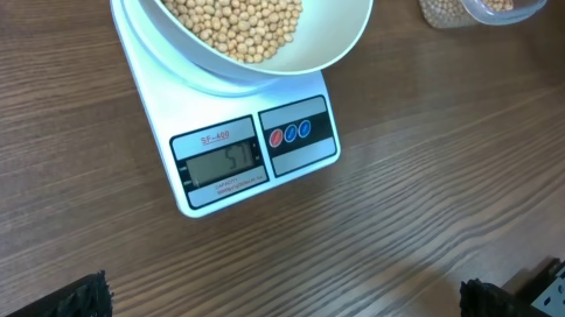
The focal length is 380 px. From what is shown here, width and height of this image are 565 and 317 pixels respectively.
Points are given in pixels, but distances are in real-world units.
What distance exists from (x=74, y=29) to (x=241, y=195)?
0.540 ft

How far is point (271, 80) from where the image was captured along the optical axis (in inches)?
11.42

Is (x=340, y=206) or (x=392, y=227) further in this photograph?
(x=392, y=227)

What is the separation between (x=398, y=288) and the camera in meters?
0.38

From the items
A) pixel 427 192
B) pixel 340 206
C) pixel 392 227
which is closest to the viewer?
pixel 340 206

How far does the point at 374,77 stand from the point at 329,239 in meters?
0.17

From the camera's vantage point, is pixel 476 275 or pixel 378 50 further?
pixel 476 275

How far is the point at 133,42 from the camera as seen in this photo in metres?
0.26

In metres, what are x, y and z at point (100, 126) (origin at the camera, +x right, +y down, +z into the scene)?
(-0.126, -0.022, 0.267)

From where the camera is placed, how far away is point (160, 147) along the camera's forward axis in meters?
0.26

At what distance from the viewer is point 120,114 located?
10.76 inches

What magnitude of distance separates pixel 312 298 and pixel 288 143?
0.14 m

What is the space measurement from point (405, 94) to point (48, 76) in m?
0.33

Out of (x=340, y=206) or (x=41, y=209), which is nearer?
(x=41, y=209)

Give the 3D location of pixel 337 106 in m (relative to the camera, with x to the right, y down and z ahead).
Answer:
(0.053, -0.050, 0.363)

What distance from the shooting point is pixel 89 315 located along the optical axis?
8.7cm

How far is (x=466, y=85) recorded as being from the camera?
45.8 centimetres

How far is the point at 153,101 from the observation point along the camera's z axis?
26.4 cm

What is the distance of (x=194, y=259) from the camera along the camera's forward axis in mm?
286

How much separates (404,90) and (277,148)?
0.596 ft

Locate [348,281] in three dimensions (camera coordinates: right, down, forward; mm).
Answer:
(62, 115, 348)

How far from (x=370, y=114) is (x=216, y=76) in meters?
0.18

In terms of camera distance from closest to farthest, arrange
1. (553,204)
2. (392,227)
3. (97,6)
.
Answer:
(97,6) → (392,227) → (553,204)
